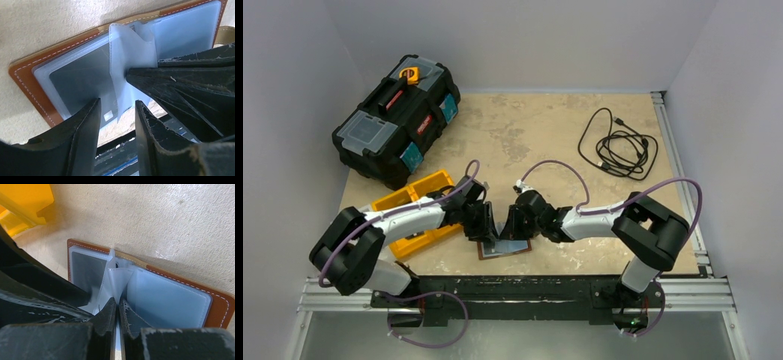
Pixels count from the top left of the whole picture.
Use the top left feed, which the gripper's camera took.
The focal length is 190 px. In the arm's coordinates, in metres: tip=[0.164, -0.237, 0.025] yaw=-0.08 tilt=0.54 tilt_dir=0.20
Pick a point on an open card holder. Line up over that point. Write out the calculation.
Open card holder: pixel (27, 81)
Where the gripper would land: (111, 94)
Offset right in the image ~ -0.053 m
Offset up in the image ~ 0.036 m
Image right, in the arm's axes = (cos(yaw), sin(yaw)) = (cos(-0.08), sin(-0.08)) = (0.997, -0.080)
Image up, in the arm's axes = (-sin(yaw), cos(yaw)) = (0.080, 0.997)
Move = offset right * image right + offset up * image up = -0.053 * (0.997, -0.080) + 0.036 * (0.080, 0.997) = (-0.050, 0.040) m
New position = tip + move = (0.164, -0.237) + (-0.050, 0.040) = (0.114, -0.197) m
Length of the move = sqrt((-0.050)**2 + 0.040**2) = 0.064 m
Lined up before moving (within 0.02 m)? 0.064 >= 0.02, so no
